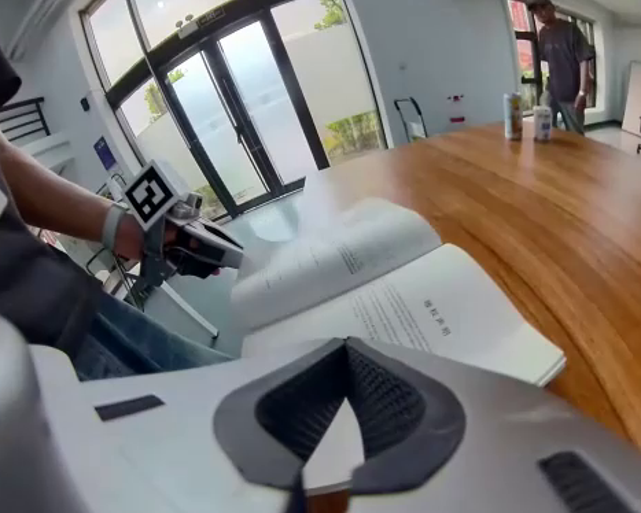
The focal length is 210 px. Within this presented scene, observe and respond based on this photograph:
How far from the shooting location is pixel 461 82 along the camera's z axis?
1763 mm

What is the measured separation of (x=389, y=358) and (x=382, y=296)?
0.389 ft

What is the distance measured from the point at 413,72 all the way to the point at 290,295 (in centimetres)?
296.6

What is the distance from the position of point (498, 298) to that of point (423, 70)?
300.0cm

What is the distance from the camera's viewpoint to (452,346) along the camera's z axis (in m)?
0.140

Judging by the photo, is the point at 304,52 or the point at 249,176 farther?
the point at 249,176

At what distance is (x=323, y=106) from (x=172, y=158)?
2338 millimetres

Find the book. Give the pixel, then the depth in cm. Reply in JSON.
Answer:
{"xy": [424, 309], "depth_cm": 16.7}

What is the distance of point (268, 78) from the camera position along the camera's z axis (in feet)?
6.992

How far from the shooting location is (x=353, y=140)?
2672 mm

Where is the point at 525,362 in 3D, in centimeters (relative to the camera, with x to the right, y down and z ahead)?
(14.8, 8.4, 10.2)

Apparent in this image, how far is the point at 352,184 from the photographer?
562 millimetres

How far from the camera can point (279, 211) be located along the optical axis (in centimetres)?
279.8

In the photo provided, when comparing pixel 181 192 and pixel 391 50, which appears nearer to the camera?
pixel 181 192

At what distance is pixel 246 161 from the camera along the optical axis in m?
2.797

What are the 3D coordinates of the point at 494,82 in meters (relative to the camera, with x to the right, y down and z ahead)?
(2.320, -2.369, 1.669)

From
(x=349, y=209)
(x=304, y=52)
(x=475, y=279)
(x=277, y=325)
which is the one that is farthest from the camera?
(x=304, y=52)

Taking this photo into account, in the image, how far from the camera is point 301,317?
0.221m
